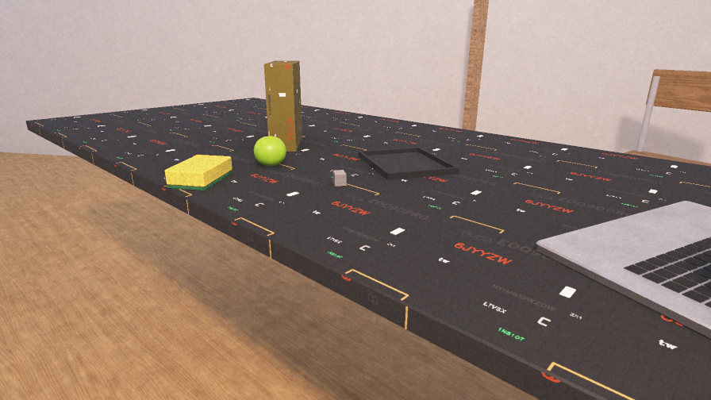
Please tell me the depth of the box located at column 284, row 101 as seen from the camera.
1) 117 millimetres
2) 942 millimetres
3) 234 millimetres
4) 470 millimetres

2

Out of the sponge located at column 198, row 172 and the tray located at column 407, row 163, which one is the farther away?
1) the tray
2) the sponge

1

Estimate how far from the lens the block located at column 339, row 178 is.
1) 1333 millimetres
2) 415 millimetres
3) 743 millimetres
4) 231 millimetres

3

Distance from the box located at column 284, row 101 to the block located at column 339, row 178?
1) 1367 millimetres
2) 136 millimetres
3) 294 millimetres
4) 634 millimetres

3

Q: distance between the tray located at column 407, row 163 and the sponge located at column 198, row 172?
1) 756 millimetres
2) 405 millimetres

2

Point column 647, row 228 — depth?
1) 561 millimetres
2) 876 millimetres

1

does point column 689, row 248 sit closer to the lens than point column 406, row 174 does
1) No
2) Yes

2

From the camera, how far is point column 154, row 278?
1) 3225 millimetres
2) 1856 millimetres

2

